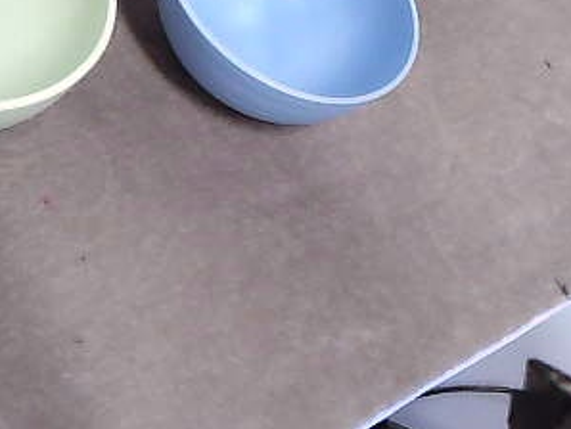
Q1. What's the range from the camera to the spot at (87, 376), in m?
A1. 0.342 m.

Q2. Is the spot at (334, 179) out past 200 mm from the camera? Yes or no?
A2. Yes.

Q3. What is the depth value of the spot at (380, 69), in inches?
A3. 17.2 in.

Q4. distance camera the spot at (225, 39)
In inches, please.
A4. 17.9 in.

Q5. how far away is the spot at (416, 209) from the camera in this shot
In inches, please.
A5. 18.5 in.

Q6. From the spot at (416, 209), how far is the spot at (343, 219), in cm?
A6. 4.9 cm.

